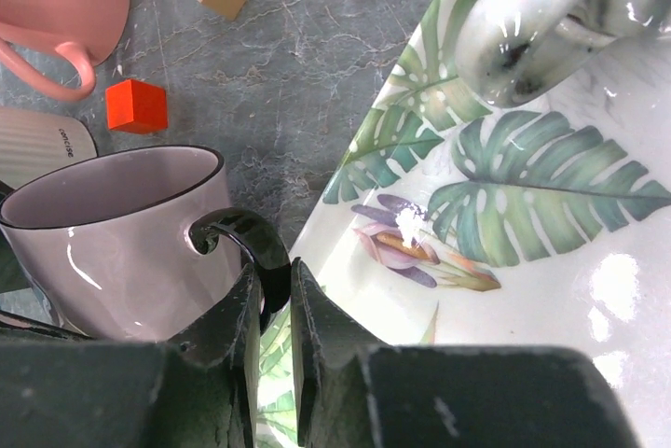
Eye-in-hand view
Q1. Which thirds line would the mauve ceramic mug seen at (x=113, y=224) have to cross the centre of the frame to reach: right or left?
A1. right

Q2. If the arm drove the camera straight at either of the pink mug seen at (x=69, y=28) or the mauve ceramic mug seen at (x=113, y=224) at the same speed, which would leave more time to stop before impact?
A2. the pink mug

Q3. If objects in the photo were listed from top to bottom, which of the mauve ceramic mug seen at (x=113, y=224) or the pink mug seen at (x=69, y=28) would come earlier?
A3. the pink mug

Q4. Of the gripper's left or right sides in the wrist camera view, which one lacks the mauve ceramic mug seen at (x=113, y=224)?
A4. right

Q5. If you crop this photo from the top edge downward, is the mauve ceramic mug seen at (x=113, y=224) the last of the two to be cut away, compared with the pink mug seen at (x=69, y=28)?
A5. yes

